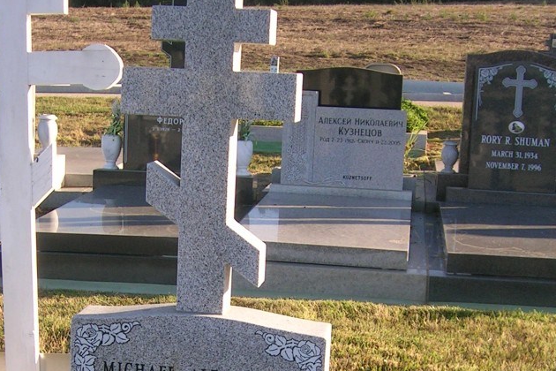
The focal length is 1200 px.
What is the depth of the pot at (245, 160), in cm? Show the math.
Edge pixels: (245, 140), (243, 176)
Physical size ≈ 27.3 cm
Size in pixels = √((245 - 243)² + (176 - 140)²) = 36 px
Depth = focal length · physical size / size in pixels = 1200 · 27.3 / 36 = 910.0 cm
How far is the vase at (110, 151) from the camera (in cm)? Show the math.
Edge pixels: (111, 134), (111, 169)
Physical size ≈ 26.5 cm
Size in pixels = 169 - 134 = 35 px
Depth = focal length · physical size / size in pixels = 1200 · 26.5 / 35 = 908.6 cm
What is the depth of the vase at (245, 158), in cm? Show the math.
Edge pixels: (245, 139), (243, 176)
Physical size ≈ 27.3 cm
Size in pixels = √((245 - 243)² + (176 - 139)²) = 37 px
Depth = focal length · physical size / size in pixels = 1200 · 27.3 / 37 = 885.4 cm
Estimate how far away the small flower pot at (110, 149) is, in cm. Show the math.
Edge pixels: (110, 134), (110, 169)
Physical size ≈ 26.3 cm
Size in pixels = 169 - 134 = 35 px
Depth = focal length · physical size / size in pixels = 1200 · 26.3 / 35 = 901.7 cm
